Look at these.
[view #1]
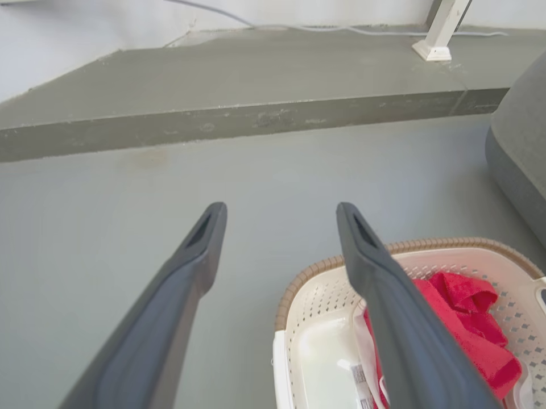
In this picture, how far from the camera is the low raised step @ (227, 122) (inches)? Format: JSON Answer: {"answer_in": 20.8}
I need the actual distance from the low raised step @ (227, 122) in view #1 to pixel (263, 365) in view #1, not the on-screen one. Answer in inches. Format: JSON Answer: {"answer_in": 16.1}
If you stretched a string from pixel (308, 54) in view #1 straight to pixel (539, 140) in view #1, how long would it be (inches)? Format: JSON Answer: {"answer_in": 18.3}
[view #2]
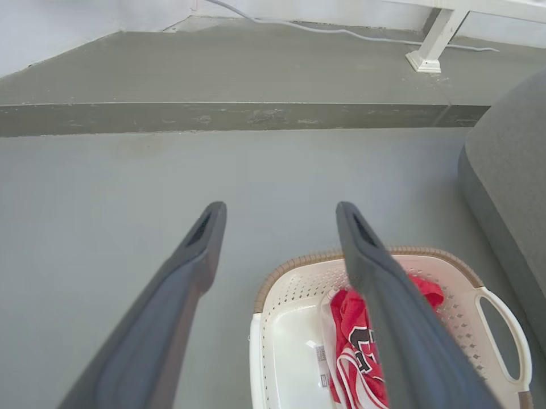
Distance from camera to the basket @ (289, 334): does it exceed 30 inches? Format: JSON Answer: {"answer": false}
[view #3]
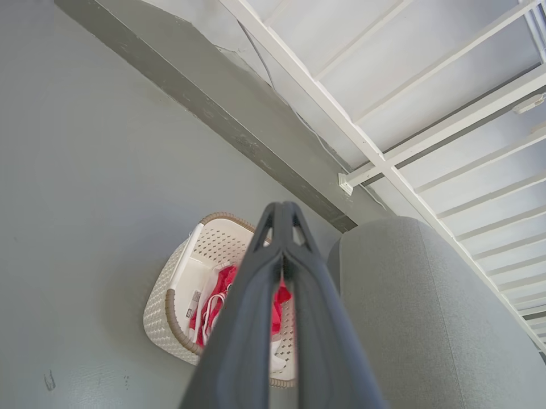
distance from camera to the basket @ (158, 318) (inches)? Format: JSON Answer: {"answer_in": 14.8}
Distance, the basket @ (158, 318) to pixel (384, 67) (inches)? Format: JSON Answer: {"answer_in": 39.3}
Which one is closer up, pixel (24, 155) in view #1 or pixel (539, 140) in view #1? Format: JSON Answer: {"answer": "pixel (539, 140) in view #1"}
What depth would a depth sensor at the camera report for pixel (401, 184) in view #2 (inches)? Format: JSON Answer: {"answer_in": 22.6}
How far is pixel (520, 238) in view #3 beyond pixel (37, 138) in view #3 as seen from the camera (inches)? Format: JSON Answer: {"answer_in": 28.6}
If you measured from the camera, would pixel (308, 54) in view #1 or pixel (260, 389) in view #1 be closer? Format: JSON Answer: {"answer": "pixel (260, 389) in view #1"}
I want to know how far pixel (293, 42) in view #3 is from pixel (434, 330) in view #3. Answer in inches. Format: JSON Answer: {"answer_in": 35.8}
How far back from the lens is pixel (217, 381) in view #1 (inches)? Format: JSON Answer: {"answer_in": 13.3}
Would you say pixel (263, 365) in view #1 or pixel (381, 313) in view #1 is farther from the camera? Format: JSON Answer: {"answer": "pixel (263, 365) in view #1"}
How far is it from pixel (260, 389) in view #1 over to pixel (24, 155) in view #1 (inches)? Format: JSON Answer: {"answer_in": 22.3}
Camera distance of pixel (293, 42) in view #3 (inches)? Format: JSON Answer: {"answer_in": 36.1}
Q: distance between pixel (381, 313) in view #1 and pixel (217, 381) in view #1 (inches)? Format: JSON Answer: {"answer_in": 13.5}
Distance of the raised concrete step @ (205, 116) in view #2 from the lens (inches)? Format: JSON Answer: {"answer_in": 21.3}
